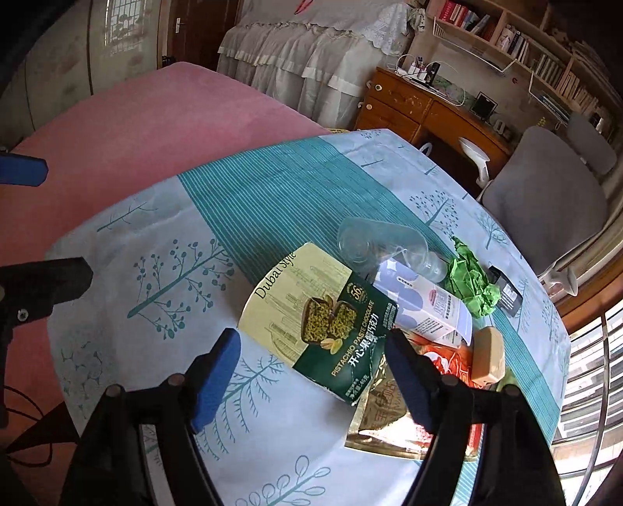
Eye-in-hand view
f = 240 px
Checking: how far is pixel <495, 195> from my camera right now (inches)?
28.2 inches
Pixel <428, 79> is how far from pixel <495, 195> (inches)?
34.3 inches
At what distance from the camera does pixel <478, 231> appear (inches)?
12.8 inches
